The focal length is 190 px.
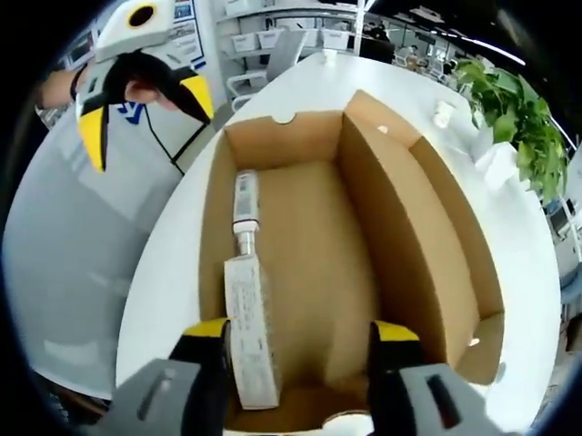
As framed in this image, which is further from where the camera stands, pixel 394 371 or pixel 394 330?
pixel 394 330

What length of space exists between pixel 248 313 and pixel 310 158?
223 mm

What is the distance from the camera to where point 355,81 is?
50.0cm

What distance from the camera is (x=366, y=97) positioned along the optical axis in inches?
7.36

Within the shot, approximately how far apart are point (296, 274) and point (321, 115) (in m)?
0.190

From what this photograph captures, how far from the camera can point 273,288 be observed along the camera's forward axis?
188mm

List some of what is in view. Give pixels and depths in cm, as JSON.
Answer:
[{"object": "white label strip", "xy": [249, 337], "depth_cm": 10.7}]

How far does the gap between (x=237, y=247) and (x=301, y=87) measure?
0.520 m

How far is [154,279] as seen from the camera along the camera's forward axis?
7.69 inches

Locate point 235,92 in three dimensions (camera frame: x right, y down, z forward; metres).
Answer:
(-0.457, -1.017, 1.044)

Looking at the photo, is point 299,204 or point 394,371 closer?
point 394,371

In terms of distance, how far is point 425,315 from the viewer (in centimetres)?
11.0

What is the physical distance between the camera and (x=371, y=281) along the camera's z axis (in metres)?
0.190

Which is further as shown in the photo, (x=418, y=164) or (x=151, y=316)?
(x=418, y=164)

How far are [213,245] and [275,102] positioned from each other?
0.421m

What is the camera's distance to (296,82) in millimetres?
477

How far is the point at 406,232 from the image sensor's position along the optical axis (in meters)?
0.135

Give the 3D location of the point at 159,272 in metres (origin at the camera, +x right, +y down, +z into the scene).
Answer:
(-0.183, 0.051, 0.200)
